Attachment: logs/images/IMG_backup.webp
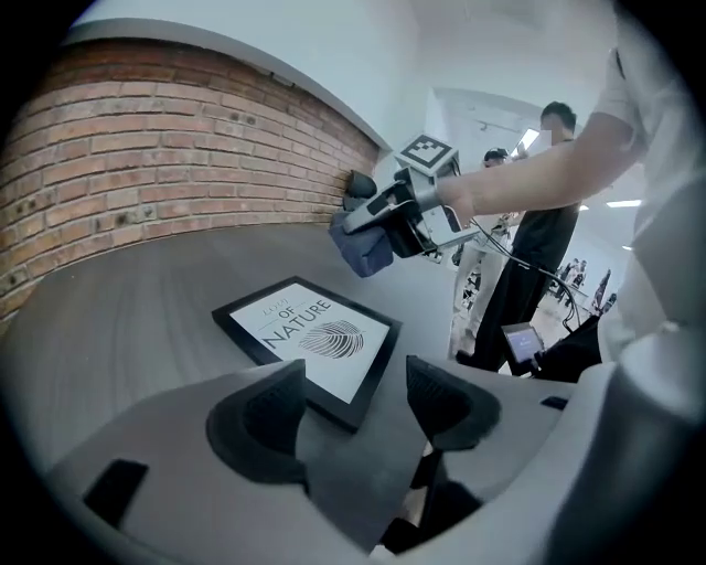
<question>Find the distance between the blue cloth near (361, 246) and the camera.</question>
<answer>230 mm or so.</answer>
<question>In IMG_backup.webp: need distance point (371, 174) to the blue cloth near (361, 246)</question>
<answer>Roughly 1306 mm in a straight line.</answer>
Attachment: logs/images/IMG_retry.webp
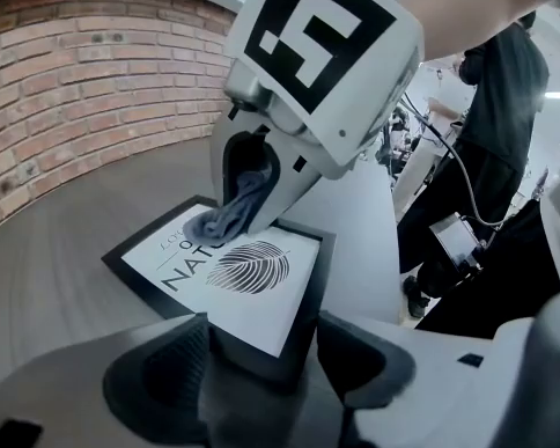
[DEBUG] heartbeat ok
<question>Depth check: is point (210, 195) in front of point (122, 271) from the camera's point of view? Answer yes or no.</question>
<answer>no</answer>
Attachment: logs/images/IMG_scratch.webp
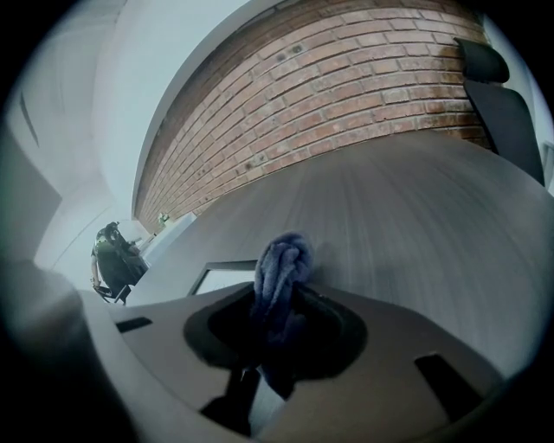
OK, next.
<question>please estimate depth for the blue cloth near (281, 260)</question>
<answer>105 mm, roughly.</answer>
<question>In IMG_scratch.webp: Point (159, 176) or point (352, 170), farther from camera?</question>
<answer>That would be point (159, 176).</answer>
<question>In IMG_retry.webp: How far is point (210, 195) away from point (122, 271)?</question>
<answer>The distance is about 177 mm.</answer>
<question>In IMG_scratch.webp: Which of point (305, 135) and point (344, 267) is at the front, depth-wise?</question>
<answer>Closer: point (344, 267)</answer>
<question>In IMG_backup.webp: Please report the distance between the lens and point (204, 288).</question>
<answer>Around 220 mm.</answer>
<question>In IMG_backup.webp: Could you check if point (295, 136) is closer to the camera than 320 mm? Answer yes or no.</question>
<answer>no</answer>
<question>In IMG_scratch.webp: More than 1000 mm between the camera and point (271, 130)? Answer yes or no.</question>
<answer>no</answer>
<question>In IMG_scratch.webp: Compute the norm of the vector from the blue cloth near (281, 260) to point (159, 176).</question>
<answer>Roughly 1534 mm in a straight line.</answer>
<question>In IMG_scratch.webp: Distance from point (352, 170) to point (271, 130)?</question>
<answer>It comes to 419 mm.</answer>
